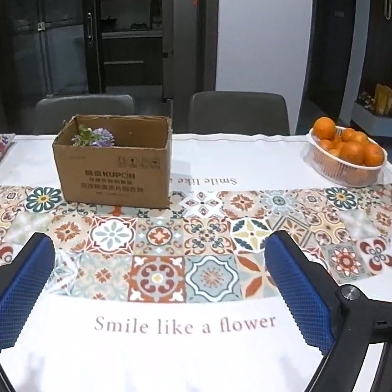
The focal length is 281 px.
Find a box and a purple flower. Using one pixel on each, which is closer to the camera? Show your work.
Box: pixel (114, 168), depth ≈ 54.4 cm
Purple flower: pixel (99, 134), depth ≈ 63.3 cm
Compare the depths: 54.4 < 63.3
Closer to the camera: box
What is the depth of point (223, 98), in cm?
93.6
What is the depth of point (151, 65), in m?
3.46
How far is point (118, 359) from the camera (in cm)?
31.2
